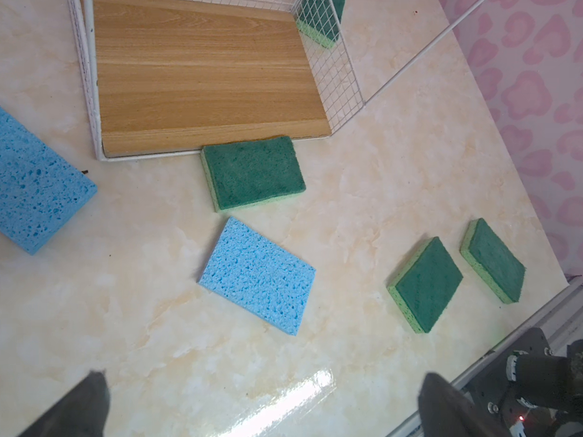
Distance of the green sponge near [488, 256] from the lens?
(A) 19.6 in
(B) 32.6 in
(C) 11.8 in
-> A
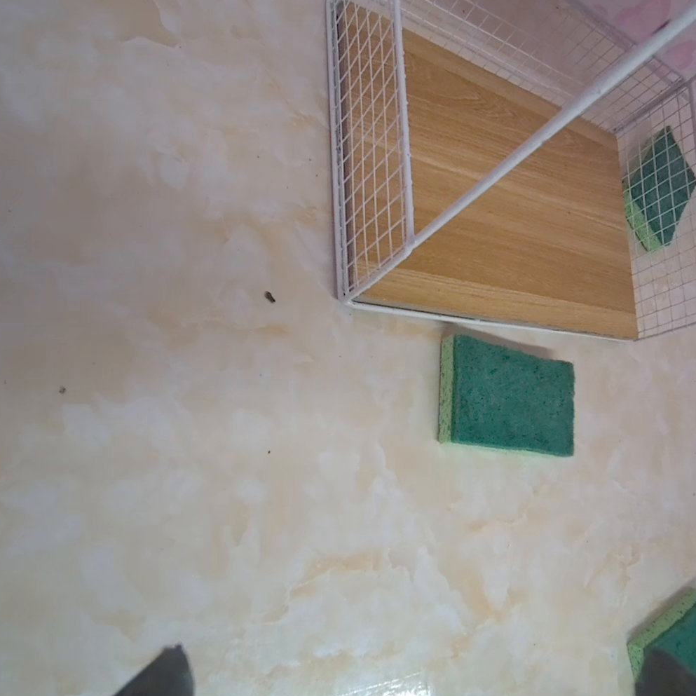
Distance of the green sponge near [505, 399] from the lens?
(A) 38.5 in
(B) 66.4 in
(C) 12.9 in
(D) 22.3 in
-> C
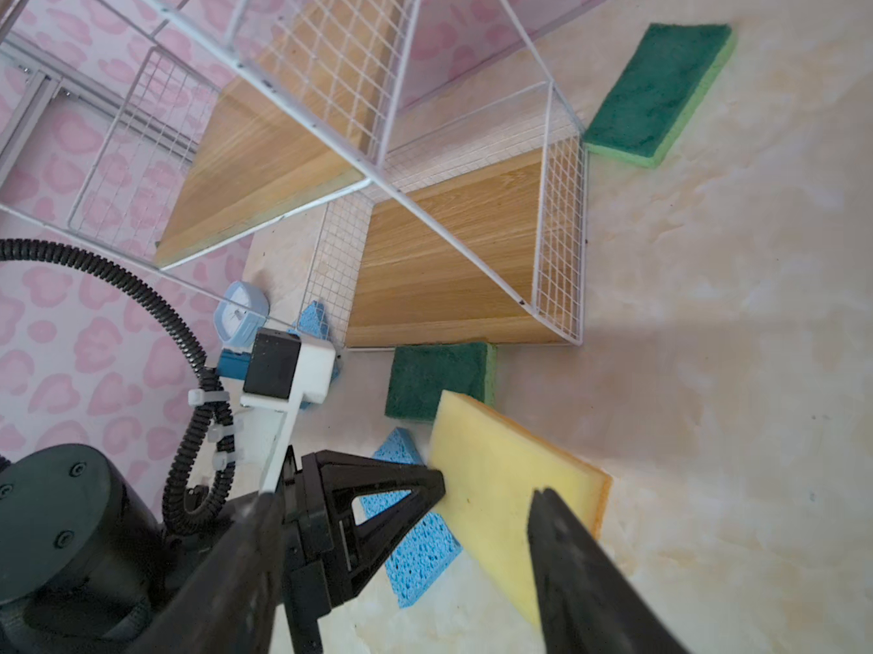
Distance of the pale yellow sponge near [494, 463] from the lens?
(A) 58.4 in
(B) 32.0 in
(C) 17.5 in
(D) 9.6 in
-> D
